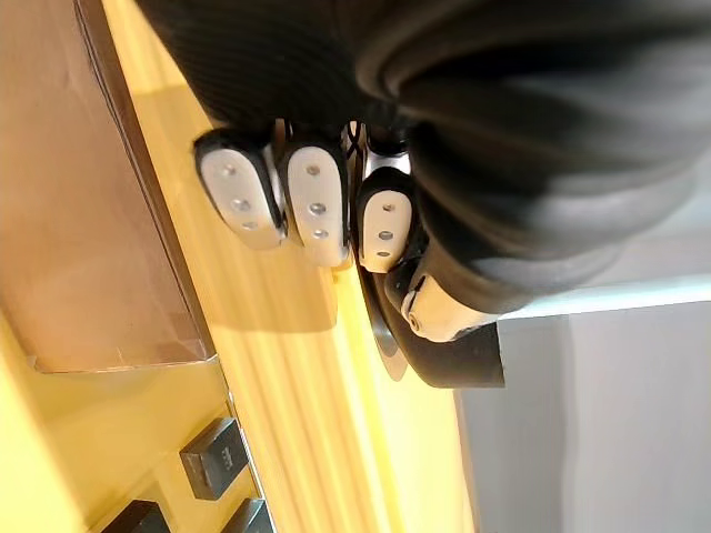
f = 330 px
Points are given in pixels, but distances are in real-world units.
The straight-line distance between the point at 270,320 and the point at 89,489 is five hundred forty-five millimetres.
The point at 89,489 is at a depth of four hundred sixty millimetres.
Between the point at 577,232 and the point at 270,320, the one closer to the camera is the point at 577,232.
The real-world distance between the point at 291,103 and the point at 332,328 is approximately eighty-seven millimetres.
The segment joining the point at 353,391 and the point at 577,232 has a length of one hundred thirteen millimetres.
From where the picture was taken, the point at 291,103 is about seventy-eight millimetres away.
